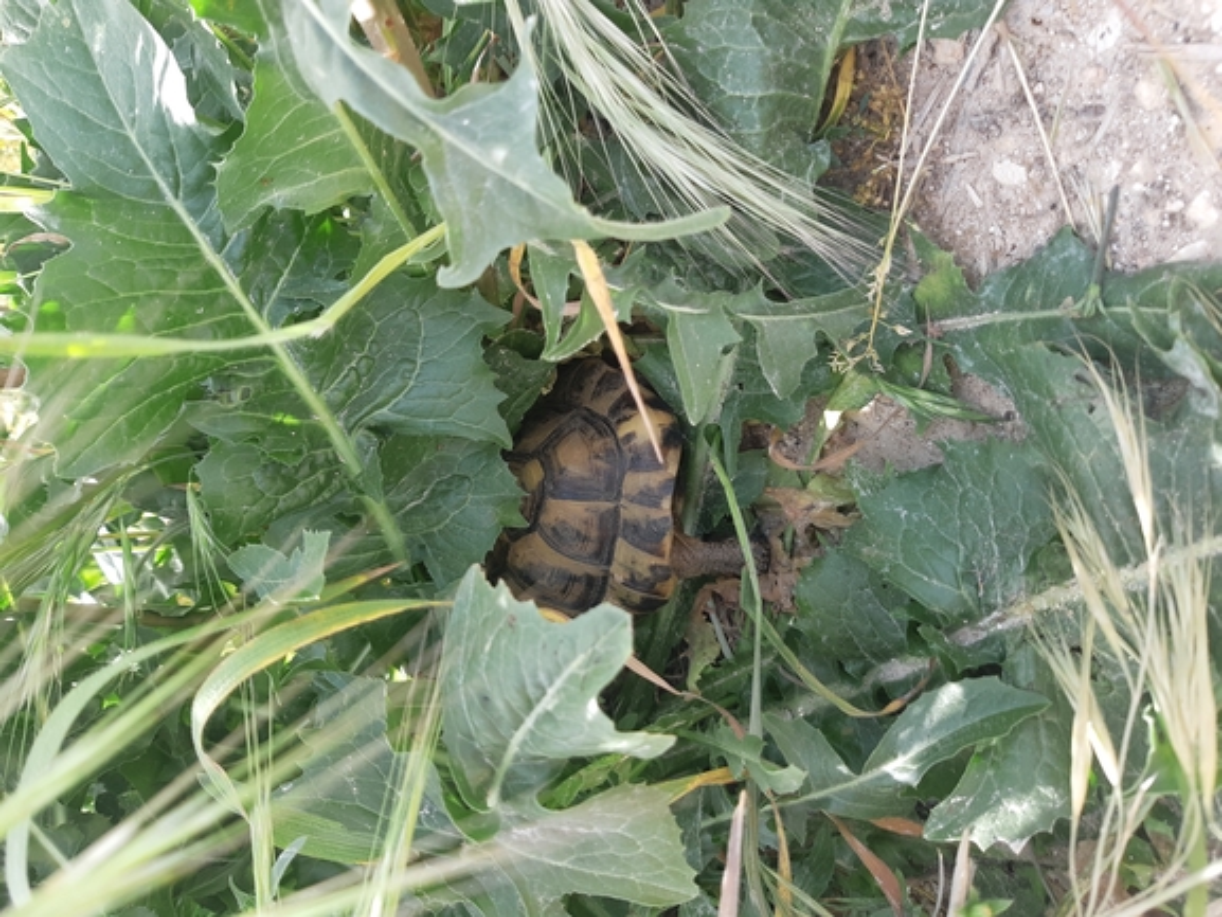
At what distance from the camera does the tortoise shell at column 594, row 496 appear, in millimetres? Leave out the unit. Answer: 635
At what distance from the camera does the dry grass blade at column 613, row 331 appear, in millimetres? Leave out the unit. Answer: 426
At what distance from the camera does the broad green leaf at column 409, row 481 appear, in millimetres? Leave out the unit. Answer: 551
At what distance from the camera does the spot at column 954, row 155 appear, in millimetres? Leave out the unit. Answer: 515
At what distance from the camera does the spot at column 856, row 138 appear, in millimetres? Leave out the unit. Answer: 536
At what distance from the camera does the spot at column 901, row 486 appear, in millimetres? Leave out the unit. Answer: 506
